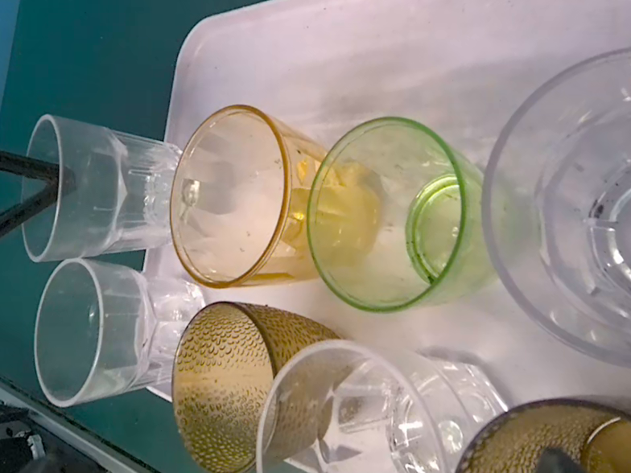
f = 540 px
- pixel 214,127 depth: 27.1 cm.
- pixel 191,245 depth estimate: 27.8 cm.
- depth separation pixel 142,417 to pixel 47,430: 7.5 cm.
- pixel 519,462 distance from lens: 19.1 cm.
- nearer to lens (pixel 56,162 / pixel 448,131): Pixel 448,131.
